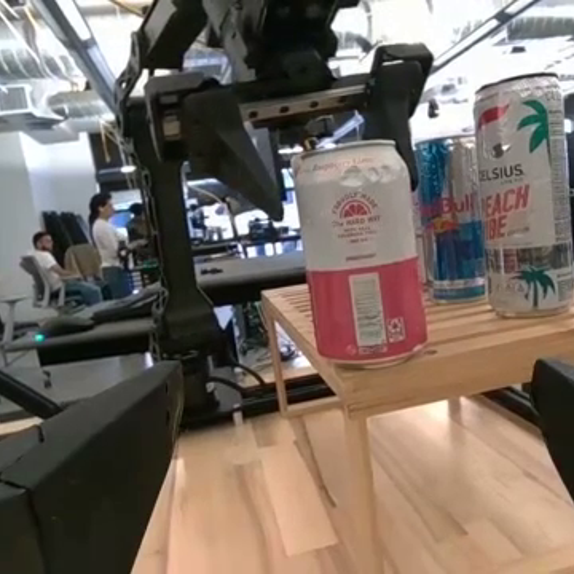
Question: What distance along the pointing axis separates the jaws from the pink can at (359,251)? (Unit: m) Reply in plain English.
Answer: The axial distance from the jaws to the pink can at (359,251) is 0.165 m.

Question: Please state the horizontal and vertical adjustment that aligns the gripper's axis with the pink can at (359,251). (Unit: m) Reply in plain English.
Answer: Aligning the claw with the pink can at (359,251) in the gripper's frame takes 0.012 m to the right and 0.020 m down.

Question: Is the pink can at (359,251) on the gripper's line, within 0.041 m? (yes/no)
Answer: yes

